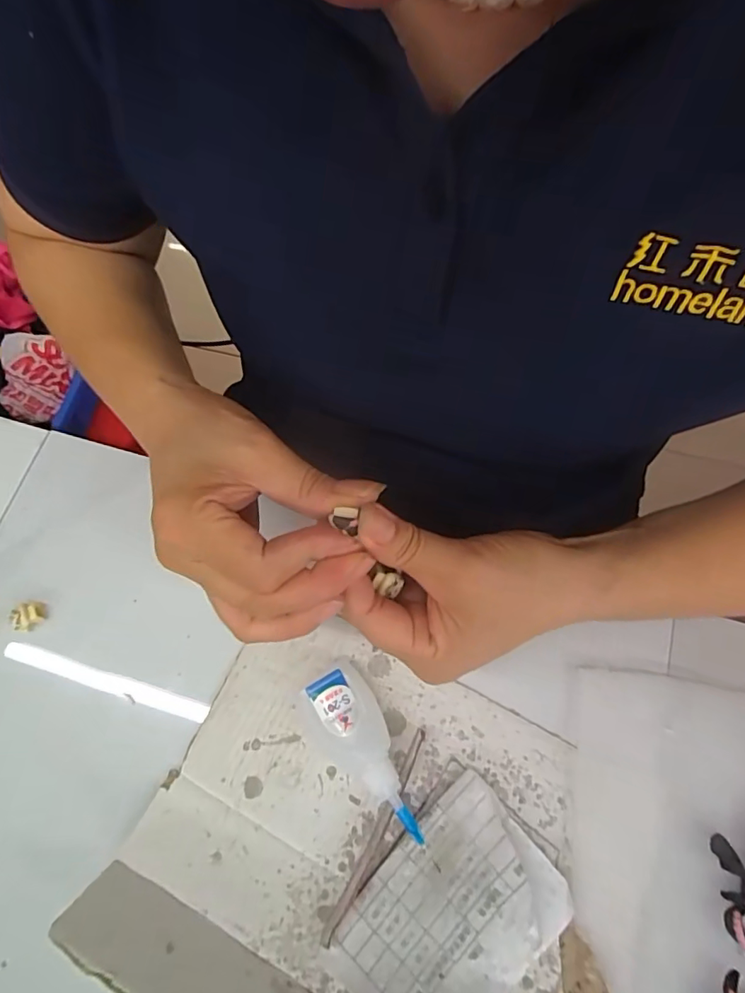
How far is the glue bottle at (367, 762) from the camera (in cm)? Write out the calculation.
Edge pixels: (321, 676), (422, 845)
Real span ≈ 10.0 cm
Span in the image = √((422 - 321)² + (845 - 676)²) = 197 px
Focal length ≈ 510 px
Depth = focal length · real span / span in the image = 510 · 10.0 / 197 = 25.9 cm
